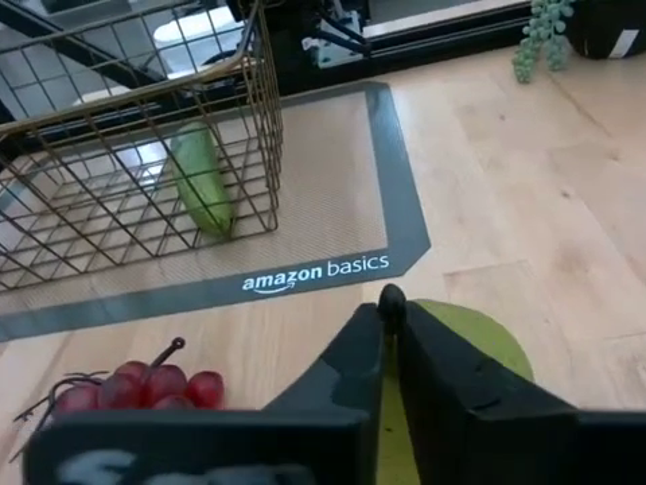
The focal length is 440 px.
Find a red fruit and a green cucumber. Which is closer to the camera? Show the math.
Red fruit: at (205, 385), depth: about 20.2 cm
Green cucumber: at (194, 148), depth: about 35.2 cm
Comparison: 20.2 < 35.2
Closer to the camera: red fruit
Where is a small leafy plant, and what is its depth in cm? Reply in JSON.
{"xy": [547, 45], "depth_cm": 39.8}
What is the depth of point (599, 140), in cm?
30.3
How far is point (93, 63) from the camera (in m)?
0.462
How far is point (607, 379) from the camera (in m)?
0.180
